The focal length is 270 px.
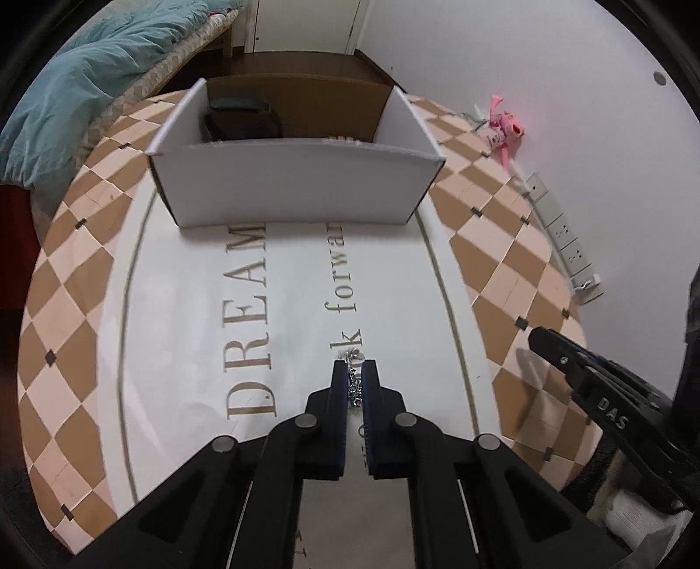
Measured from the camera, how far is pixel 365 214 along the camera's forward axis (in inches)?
7.58

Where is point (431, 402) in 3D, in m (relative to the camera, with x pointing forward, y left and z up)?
(0.156, -0.050, -0.066)

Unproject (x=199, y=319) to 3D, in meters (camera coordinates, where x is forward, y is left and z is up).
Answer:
(0.144, 0.093, -0.013)

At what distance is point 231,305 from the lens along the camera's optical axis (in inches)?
6.02

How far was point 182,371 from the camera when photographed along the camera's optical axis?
12.9cm

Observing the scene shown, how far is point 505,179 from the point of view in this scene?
29.9 cm

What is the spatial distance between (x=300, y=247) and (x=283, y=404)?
0.102m

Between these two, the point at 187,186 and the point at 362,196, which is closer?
the point at 187,186

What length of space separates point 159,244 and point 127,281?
36 mm

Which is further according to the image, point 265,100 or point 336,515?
point 265,100

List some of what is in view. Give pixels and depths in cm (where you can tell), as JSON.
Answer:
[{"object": "white cardboard box", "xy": [289, 184], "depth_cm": 15.3}, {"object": "silver chain", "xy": [355, 388]}]

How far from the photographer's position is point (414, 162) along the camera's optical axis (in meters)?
0.149

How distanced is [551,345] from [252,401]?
0.193m

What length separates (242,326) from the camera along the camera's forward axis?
0.149m

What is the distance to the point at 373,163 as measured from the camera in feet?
0.480

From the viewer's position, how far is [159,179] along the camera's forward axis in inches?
4.68

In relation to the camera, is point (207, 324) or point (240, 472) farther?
point (207, 324)

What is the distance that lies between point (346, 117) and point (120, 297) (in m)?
0.247
